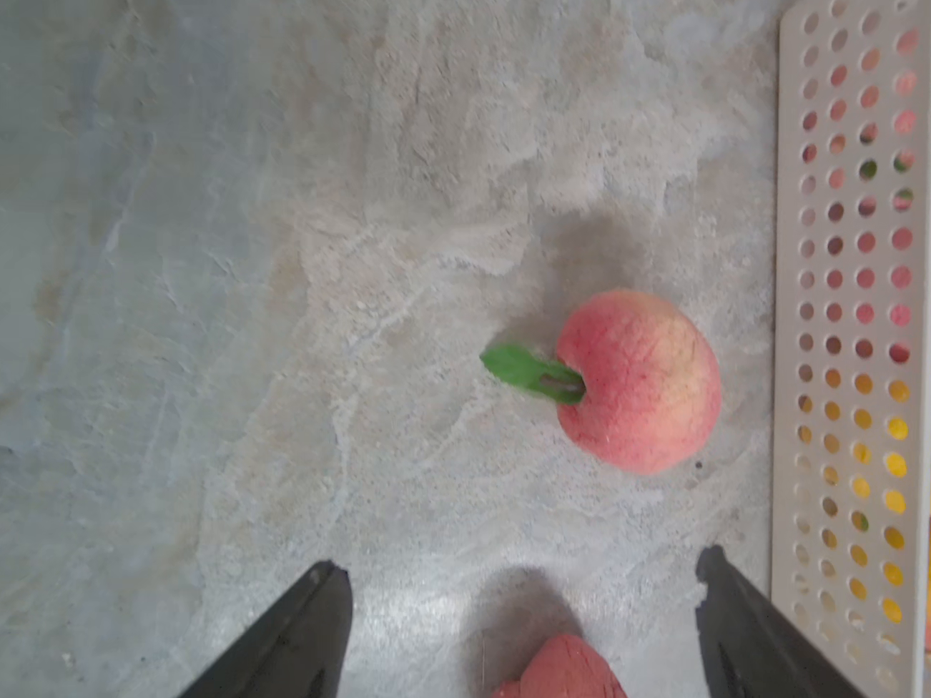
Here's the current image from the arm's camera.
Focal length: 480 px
<question>If this photo were cut into a left photo and a right photo, which one, right or left, would the wrinkled pink peach at 643,421 mostly fit into?</question>
<answer>Right.</answer>
<question>If you covered the left half of this photo with your hand, would most of the wrinkled pink peach at 643,421 still be visible?</question>
<answer>Yes.</answer>
